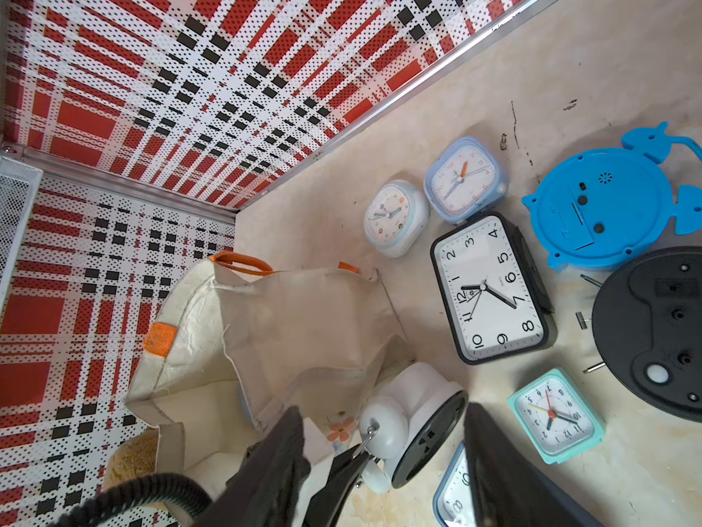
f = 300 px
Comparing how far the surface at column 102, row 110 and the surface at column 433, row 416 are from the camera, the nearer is the surface at column 433, row 416.
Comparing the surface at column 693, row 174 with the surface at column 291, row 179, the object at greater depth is the surface at column 291, row 179.
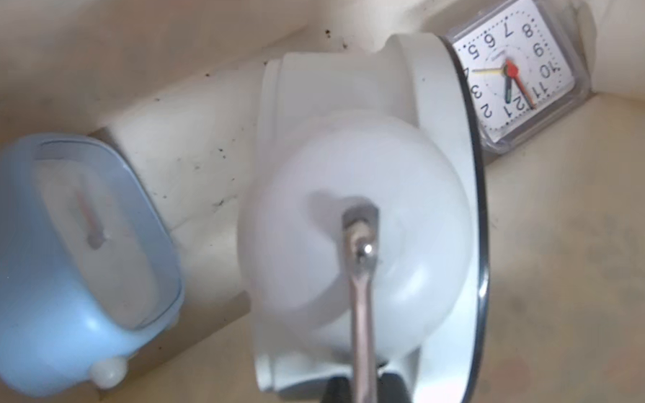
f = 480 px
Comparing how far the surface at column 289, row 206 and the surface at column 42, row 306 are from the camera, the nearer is the surface at column 289, row 206.
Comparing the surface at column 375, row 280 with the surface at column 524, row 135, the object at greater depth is the surface at column 524, row 135.
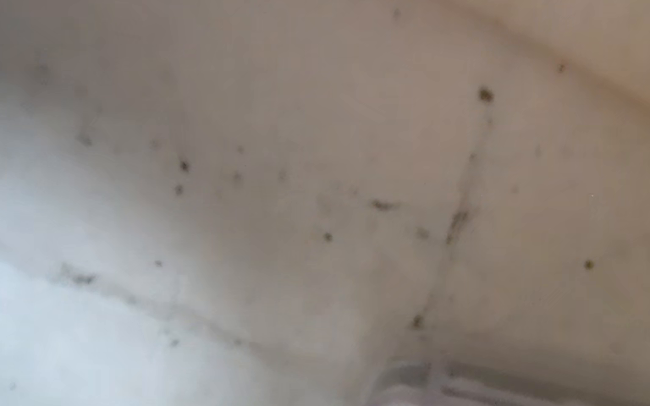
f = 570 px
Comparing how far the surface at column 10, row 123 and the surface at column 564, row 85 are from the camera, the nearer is the surface at column 564, row 85.
